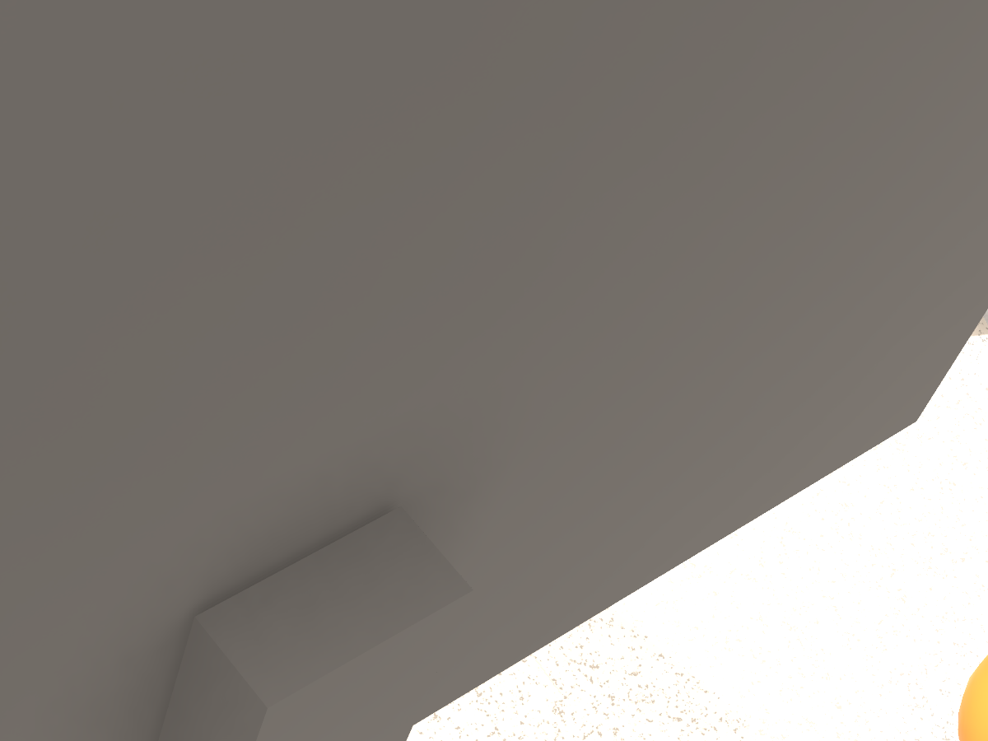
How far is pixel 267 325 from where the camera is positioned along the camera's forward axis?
1.393 ft

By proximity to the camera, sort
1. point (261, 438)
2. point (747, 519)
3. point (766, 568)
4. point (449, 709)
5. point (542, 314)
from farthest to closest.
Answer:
1. point (766, 568)
2. point (449, 709)
3. point (747, 519)
4. point (542, 314)
5. point (261, 438)

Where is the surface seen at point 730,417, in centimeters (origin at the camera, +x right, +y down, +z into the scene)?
(6.2, 1.2, 63.8)

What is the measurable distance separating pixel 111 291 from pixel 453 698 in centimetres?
30.0

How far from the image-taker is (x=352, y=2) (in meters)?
0.365

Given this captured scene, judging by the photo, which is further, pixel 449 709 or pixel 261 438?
pixel 449 709

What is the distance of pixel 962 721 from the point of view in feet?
2.771

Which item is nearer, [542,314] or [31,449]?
[31,449]

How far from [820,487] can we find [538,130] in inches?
20.39

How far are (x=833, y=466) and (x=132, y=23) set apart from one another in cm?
44.5

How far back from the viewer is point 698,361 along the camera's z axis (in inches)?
23.18

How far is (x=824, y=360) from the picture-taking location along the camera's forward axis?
0.656 meters

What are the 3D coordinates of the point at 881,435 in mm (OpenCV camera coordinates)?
(120, 20, 754)

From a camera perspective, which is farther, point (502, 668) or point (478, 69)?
point (502, 668)

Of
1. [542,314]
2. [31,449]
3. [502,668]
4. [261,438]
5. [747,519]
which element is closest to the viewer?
[31,449]

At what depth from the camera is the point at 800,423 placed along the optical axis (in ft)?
2.249

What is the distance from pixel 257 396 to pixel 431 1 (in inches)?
3.70

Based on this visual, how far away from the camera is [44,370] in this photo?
38.5 centimetres

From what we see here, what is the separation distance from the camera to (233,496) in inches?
18.41

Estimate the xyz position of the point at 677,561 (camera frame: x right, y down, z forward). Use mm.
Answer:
(53, 55, 706)

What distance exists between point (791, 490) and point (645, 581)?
2.40 inches

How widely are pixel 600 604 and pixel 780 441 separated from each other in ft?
0.224

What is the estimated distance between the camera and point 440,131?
41.4 cm
